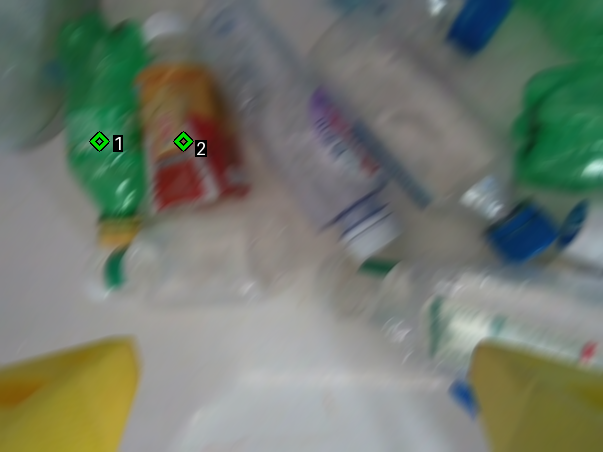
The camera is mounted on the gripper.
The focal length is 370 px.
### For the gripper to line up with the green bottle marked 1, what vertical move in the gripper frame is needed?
Up by 12 millimeters.

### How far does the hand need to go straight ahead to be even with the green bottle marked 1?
~177 millimeters.

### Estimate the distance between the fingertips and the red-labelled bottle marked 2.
~174 millimeters.

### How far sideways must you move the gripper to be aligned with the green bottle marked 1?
Left by 138 millimeters.

